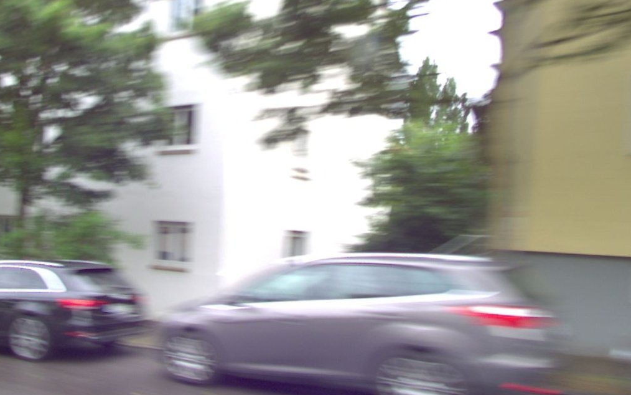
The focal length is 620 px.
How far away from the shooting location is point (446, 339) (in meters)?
5.53

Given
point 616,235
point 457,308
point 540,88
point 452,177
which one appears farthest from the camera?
point 452,177

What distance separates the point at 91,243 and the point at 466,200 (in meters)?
9.44

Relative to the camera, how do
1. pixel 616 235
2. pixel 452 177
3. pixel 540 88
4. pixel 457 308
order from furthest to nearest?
pixel 452 177, pixel 540 88, pixel 616 235, pixel 457 308

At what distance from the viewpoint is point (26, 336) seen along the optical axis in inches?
326

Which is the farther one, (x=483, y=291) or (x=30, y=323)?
(x=30, y=323)

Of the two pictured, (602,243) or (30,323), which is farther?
(602,243)

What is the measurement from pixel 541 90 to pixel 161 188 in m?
8.81

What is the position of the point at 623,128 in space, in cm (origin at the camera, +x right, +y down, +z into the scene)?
(461, -99, 1046)

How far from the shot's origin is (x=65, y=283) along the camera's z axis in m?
8.22

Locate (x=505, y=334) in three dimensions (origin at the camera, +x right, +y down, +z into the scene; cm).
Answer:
(154, 111, 537)

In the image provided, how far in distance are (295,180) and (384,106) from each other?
709cm

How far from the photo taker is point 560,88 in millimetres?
11017

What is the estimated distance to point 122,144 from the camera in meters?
11.2

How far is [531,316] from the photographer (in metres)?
5.50

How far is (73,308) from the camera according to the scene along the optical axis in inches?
314

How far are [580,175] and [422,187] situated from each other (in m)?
5.86

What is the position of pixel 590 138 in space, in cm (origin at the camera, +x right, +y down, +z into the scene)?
(425, -88, 1069)

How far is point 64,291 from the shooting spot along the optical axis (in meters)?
8.10

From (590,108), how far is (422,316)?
6.50 meters

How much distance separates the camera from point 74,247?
1117cm

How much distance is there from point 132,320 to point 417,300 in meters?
4.69
